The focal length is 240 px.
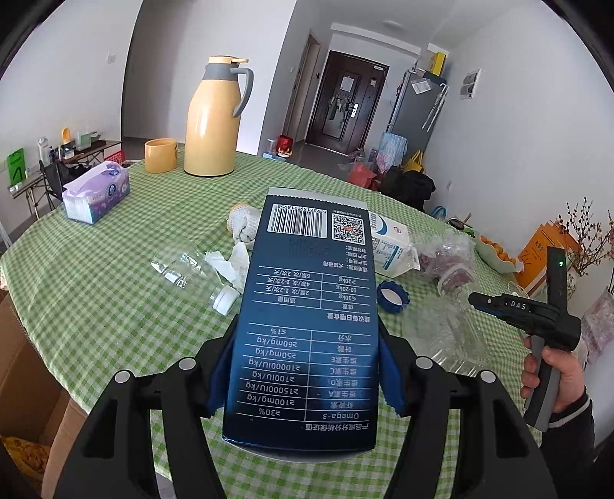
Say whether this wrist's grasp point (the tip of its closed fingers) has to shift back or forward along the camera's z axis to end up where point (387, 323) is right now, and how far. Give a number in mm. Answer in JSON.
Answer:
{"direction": "forward", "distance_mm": 168}

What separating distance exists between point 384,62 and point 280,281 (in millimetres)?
5017

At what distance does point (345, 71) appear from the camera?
3.454 metres

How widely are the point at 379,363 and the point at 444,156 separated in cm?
247.0

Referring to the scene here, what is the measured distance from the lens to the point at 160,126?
2675 mm

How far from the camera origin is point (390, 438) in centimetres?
17.5

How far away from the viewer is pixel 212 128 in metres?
0.456

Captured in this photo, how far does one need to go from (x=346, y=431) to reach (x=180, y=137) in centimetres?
368.8

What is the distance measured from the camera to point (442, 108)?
6.894 feet

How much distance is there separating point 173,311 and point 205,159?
1.334 ft

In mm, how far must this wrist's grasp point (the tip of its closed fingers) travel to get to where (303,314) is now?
38

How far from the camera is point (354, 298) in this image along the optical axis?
0.330 ft

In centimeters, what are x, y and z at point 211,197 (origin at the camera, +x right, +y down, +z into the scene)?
(-19.0, -12.4, 44.8)

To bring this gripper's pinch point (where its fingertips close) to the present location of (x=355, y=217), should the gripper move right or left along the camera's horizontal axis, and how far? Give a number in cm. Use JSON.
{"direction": "right", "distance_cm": 2.8}

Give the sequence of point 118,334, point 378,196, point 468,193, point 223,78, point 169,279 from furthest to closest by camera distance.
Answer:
point 468,193 > point 378,196 > point 223,78 > point 169,279 > point 118,334

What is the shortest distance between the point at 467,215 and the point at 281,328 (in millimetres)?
1671

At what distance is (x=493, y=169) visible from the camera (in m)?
1.042

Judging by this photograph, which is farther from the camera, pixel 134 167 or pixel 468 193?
pixel 468 193

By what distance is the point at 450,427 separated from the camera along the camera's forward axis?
0.605 feet

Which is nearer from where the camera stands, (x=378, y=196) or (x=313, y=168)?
(x=378, y=196)

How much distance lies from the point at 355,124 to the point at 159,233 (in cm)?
471.0

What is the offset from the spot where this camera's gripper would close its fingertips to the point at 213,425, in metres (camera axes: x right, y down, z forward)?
(-0.079, 0.112, 0.027)

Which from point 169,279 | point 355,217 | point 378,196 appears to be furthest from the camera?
point 378,196

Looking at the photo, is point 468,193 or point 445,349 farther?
point 468,193

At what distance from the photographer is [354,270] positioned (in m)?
0.108

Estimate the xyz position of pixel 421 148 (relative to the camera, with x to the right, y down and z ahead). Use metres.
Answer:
(1.507, -1.397, 2.526)

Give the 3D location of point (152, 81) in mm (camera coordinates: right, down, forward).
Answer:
(-2258, -2635, 2214)
